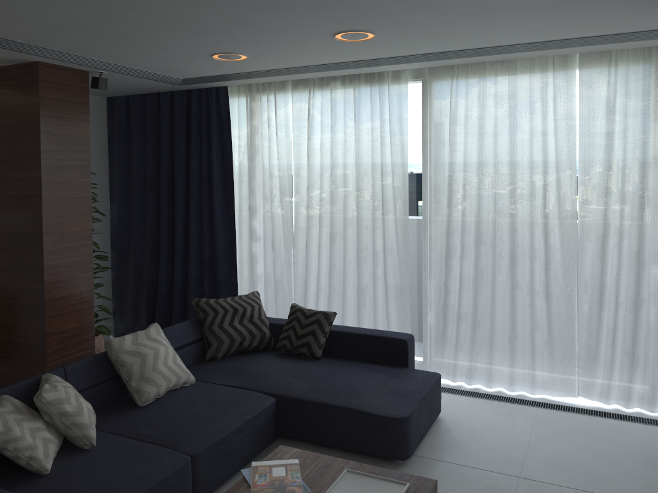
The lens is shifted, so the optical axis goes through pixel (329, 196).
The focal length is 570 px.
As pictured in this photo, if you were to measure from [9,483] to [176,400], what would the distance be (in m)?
1.04

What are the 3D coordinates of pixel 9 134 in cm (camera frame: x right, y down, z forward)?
(-242, -47, 431)

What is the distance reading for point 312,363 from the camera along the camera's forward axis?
4132 mm

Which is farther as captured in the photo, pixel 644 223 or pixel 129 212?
pixel 129 212

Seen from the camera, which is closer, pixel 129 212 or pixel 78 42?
pixel 78 42

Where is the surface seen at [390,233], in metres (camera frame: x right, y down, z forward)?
(0.52, 0.33, 4.84)

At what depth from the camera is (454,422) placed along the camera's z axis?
3.88m

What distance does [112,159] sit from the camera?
19.9 ft

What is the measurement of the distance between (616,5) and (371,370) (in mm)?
2726

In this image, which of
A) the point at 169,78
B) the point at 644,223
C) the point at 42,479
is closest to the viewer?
the point at 42,479

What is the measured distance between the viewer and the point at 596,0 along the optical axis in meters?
2.82

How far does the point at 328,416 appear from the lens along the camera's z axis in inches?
136

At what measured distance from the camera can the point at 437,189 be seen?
458 cm

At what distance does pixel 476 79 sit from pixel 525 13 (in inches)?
56.2

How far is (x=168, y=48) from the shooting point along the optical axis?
3791 millimetres

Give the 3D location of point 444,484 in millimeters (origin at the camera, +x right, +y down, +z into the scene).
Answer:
(632, 1576, 3091)

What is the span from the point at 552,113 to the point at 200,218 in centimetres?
334

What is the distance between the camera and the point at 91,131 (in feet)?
19.3

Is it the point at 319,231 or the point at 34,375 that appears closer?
the point at 34,375

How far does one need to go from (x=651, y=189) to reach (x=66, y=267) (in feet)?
14.2

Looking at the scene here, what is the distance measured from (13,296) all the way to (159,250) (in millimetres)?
1676

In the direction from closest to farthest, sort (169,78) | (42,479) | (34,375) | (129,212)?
(42,479) < (34,375) < (169,78) < (129,212)

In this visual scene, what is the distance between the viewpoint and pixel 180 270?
5692mm
